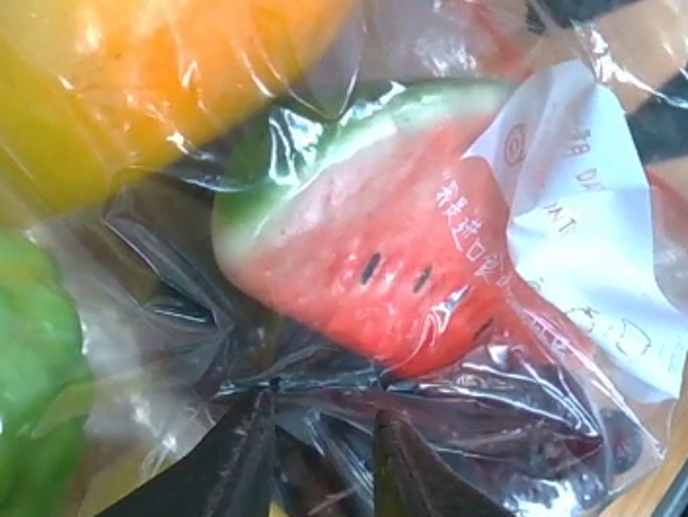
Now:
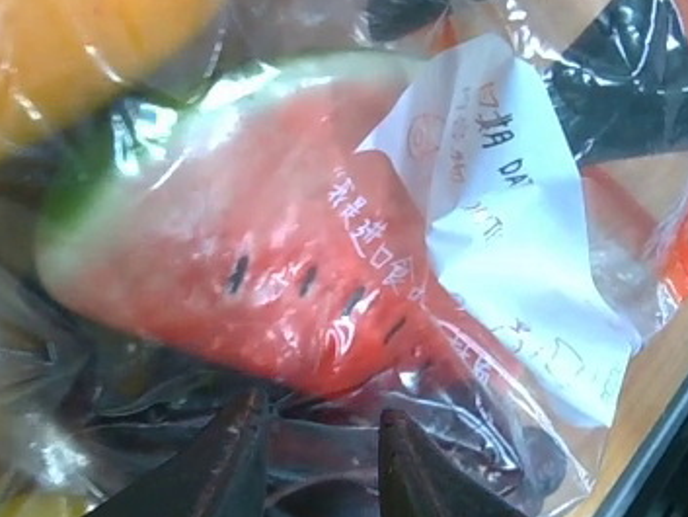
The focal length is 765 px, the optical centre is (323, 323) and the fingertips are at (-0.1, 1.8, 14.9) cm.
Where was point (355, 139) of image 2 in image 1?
[461, 149]
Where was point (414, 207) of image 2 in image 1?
[505, 205]
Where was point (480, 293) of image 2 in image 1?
[554, 282]
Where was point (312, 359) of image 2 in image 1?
[414, 340]
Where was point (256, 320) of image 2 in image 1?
[370, 306]
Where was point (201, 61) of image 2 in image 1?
[344, 79]
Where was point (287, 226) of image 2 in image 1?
[401, 224]
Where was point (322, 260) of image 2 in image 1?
[427, 253]
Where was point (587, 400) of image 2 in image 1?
[655, 375]
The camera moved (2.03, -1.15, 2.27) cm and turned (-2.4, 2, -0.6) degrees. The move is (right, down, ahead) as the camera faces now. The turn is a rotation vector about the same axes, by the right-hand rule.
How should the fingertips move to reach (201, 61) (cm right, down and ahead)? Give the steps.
In image 1: (344, 79)
Lens distortion: small
Corrected for the turn = (344, 79) rotated by (2.4, -2, 0.6) degrees = (320, 43)
Disparity in x = 320 - 201 = 119 px
Pixels from centre = 320 - 323 = -3 px
Depth = (focal length · move right - pixels from centre · move ahead) / disparity = (765 · 2.03 - (-3) · 2.27) / 119 = (1552.95 - (-6.81)) / 119 = 1559.76 / 119 = 13.1 cm
Right of the camera = (x - centre x) · depth / focal length = (201 - 323) · 13.1 / 765 = -2.1 cm
Down from the camera = (y - centre y) · depth / focal length = (61 - 323) · 13.1 / 765 = -4.5 cm
From the fingertips = (right, down, depth) - fingertips = (-2.1, -4.5, 13.1) - (-0.1, 1.8, 14.9) = (-2.0, -6.3, -1.8) cm
Would the fingertips close on that exact spot? no
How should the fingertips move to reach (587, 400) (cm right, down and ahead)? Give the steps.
In image 1: (655, 375)
Lens distortion: small
Corrected for the turn = (655, 375) rotated by (2.4, -2, 0.6) degrees = (623, 346)
Disparity in y = 346 - 400 = -54 px
Pixels from centre = 346 - 323 = 23 px
Depth = (focal length · move down - pixels from centre · move ahead) / disparity = (765 · (-1.15) - 23 · 2.27) / (-54) = (-879.75 - 52.21) / (-54) = -931.96 / (-54) = 17.3 cm
Right of the camera = (x - centre x) · depth / focal length = (587 - 323) · 17.3 / 765 = 6.0 cm
Down from the camera = (y - centre y) · depth / focal length = (400 - 323) · 17.3 / 765 = 1.7 cm
From the fingertips = (right, down, depth) - fingertips = (6.0, 1.7, 17.3) - (-0.1, 1.8, 14.9) = (6.1, -0.1, 2.4) cm
Would the fingertips close on that exact spot? no
